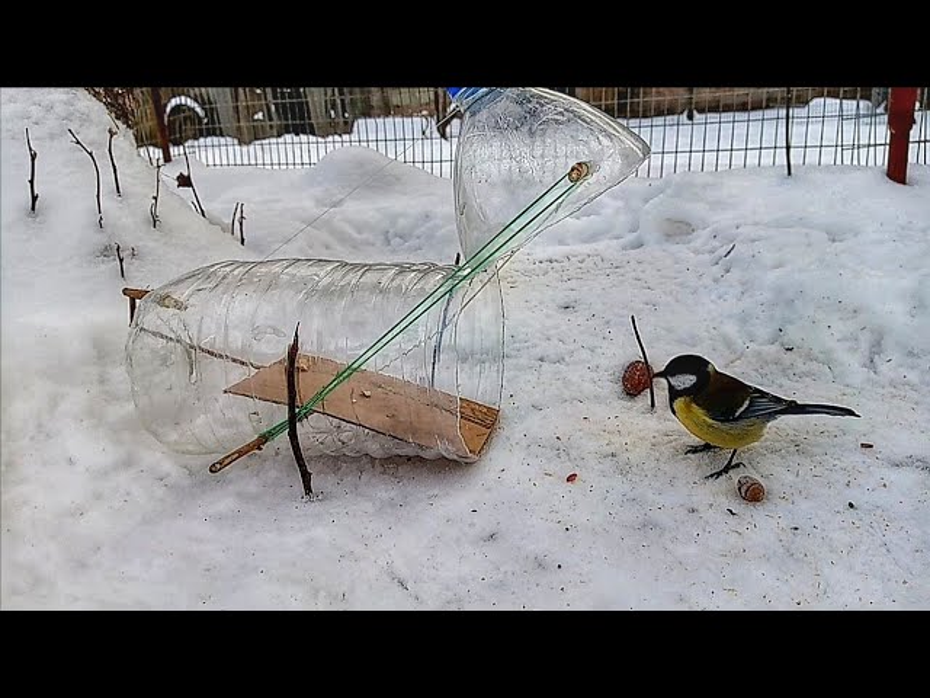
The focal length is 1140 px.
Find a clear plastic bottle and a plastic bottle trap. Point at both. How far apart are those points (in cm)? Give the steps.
Clear plastic bottle: at (333, 326), depth ≈ 80.2 cm
Plastic bottle trap: at (375, 314), depth ≈ 80.9 cm
Gap across the image ≈ 3.0 cm
Depth gap = 80.9 - 80.2 = 0.7 cm
Total distance = √(gap across the image² + depth gap²) = √(3.0² + 0.7²) = 3.1 cm
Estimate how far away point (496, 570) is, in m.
0.671
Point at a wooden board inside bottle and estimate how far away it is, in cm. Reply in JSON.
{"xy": [381, 404], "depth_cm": 78.3}
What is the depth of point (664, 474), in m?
0.763
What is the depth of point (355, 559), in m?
0.678
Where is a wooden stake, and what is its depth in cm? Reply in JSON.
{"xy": [292, 416], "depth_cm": 73.7}
